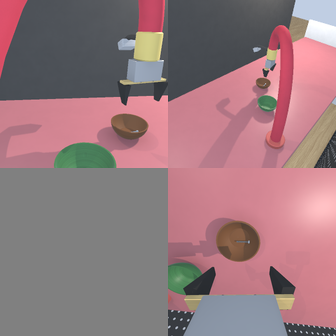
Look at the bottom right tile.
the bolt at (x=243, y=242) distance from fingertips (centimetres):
9.6
